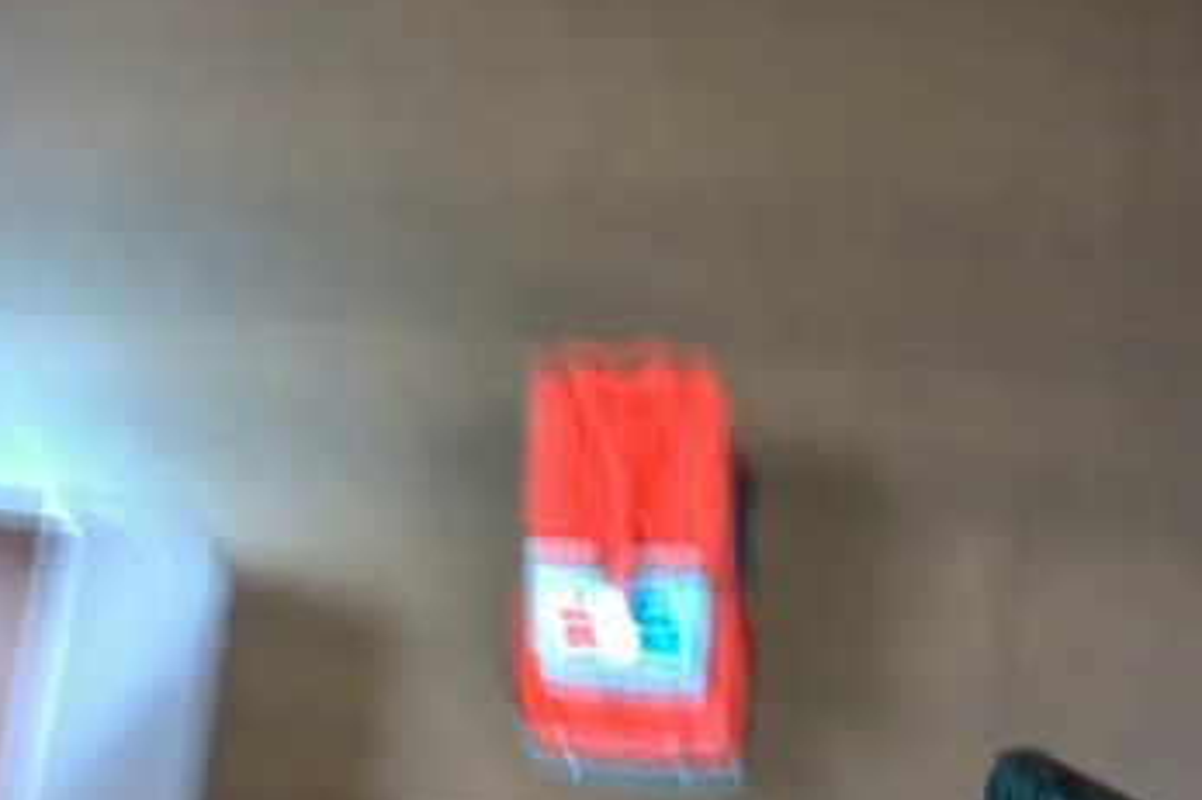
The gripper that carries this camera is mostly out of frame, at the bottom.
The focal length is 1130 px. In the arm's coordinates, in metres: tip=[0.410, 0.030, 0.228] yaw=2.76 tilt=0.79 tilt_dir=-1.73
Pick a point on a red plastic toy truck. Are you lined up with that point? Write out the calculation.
Red plastic toy truck: at (632, 614)
Going straight down, the gripper lands at: (633, 779)
Offset right in the picture ≈ 0.006 m
Offset up in the picture ≈ 0.036 m
Picture right, in the arm's axes = (cos(yaw), sin(yaw)) = (cos(2.76), sin(2.76)) = (-0.928, 0.372)
Picture up, in the arm's axes = (-sin(yaw), cos(yaw)) = (-0.372, -0.928)
Move = offset right * picture right + offset up * picture up = 0.006 * (-0.928, 0.372) + 0.036 * (-0.372, -0.928) = (-0.019, -0.031) m
Goal = tip + move = (0.410, 0.030) + (-0.019, -0.031) = (0.391, -0.001) m
Length of the move = sqrt((-0.019)^2 + (-0.031)^2) = 0.036 m
Lined up (within 0.02 m)? 0.036 >= 0.02, so no
